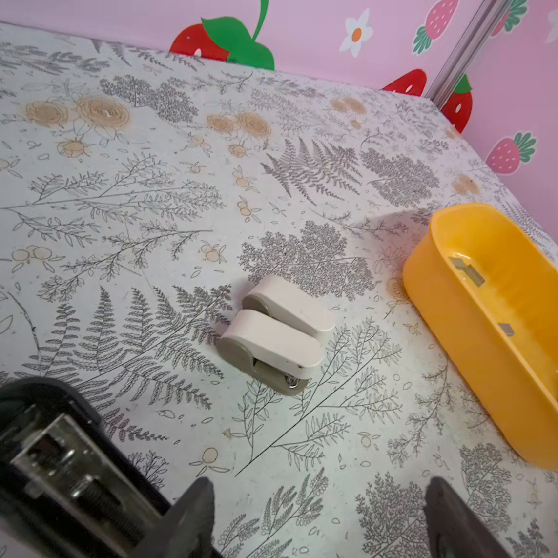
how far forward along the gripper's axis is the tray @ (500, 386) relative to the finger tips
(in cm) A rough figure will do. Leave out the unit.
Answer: 15
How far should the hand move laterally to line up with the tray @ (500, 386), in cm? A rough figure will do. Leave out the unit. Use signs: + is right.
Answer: +15
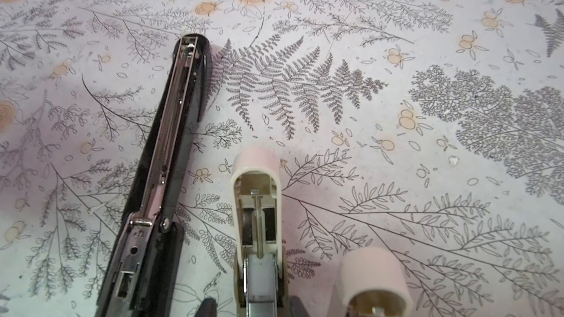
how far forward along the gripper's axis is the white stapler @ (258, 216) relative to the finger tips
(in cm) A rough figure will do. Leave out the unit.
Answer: 4
